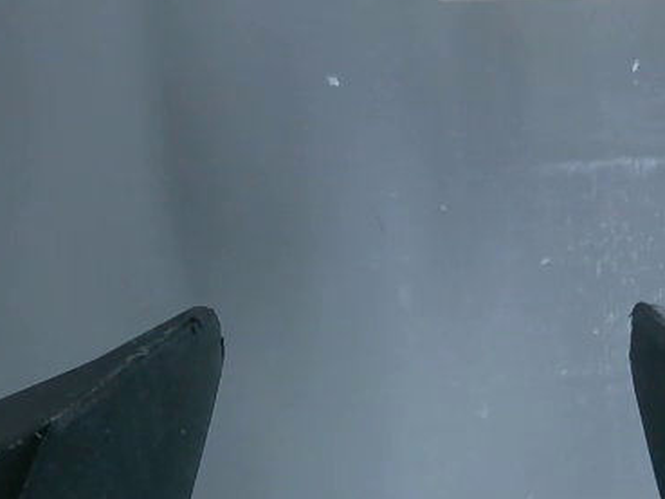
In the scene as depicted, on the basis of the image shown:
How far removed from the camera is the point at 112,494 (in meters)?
0.105

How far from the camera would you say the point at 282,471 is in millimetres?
319

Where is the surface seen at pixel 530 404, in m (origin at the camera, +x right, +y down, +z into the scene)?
(0.090, 0.070, 0.311)

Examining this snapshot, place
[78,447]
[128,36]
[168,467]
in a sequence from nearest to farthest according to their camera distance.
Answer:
[78,447] < [168,467] < [128,36]

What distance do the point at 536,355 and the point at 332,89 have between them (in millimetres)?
147

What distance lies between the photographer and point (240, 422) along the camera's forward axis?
31.6 centimetres

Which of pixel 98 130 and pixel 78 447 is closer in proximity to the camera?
pixel 78 447

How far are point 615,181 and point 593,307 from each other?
0.057m

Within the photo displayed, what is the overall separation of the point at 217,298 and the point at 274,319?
1.02 inches

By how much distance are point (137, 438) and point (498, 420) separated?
0.231m

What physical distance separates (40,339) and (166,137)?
10.1 centimetres

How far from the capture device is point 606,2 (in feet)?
0.937

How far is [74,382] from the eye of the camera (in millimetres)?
107

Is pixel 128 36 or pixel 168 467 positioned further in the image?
pixel 128 36

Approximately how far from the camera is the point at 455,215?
301 millimetres

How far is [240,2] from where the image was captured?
29.2 centimetres

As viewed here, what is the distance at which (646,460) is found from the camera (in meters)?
0.313

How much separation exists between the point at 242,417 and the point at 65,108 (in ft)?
0.488

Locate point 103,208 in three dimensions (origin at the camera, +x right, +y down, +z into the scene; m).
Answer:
(-0.094, -0.017, 0.305)

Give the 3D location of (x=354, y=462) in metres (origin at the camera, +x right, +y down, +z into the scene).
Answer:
(0.010, 0.095, 0.317)

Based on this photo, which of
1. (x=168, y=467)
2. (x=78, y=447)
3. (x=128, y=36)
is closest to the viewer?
(x=78, y=447)

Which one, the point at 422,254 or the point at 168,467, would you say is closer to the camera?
the point at 168,467

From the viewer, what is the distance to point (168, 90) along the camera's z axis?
0.298m
